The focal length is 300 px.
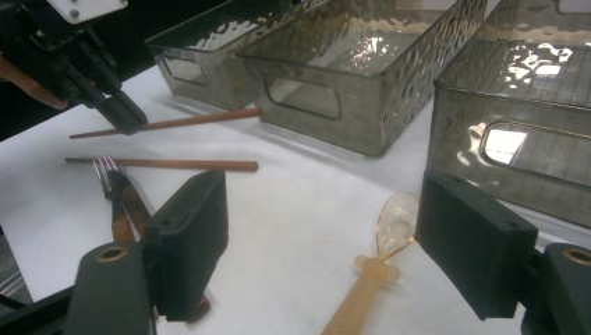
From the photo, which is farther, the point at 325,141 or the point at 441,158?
the point at 325,141

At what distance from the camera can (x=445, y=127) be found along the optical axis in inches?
7.57

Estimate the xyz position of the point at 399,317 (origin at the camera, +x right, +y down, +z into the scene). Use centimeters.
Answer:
(5.7, 8.2, 16.4)

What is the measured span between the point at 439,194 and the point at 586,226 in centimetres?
15.6

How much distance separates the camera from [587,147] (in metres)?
0.214

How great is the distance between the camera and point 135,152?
1.116 feet

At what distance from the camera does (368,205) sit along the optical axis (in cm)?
22.3

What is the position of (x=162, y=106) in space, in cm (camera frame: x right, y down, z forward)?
(-18.2, -8.3, 41.4)

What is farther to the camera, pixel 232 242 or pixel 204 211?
pixel 232 242

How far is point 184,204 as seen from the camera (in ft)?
0.241

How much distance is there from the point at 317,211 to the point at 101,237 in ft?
0.601

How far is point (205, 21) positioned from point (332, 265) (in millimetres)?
410

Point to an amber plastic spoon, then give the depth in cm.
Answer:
(389, 224), 20.8 cm

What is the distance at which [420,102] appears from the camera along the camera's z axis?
0.927 feet

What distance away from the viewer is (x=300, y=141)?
296 mm

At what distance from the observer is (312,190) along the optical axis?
246mm

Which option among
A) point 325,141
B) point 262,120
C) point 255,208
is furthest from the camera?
point 262,120

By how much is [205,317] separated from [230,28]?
0.439 metres
